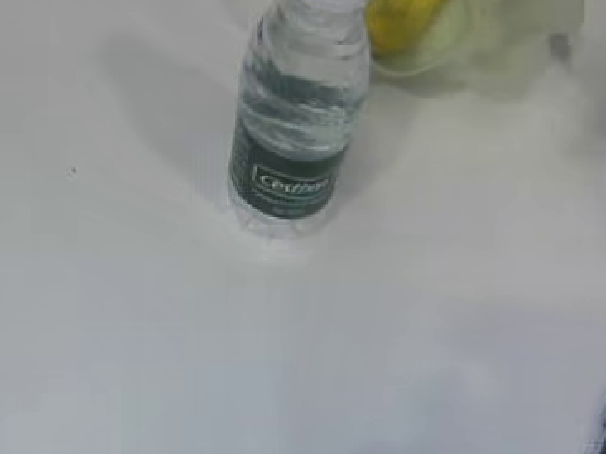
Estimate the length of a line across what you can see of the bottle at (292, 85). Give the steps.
Actual size: about 5.7 cm
Edges: (240, 79), (365, 94)
Apparent size = sqrt((365 - 240)^2 + (94 - 79)^2) = 126 px
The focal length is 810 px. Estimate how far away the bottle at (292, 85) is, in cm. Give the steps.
Depth = focal length * actual size / apparent size = 810 * 5.7 / 126 = 36.6 cm
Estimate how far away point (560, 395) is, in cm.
45.9
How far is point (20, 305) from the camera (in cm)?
40.3
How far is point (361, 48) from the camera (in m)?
0.355
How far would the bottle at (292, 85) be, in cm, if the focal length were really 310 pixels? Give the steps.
Depth = focal length * actual size / apparent size = 310 * 5.7 / 126 = 14.0 cm
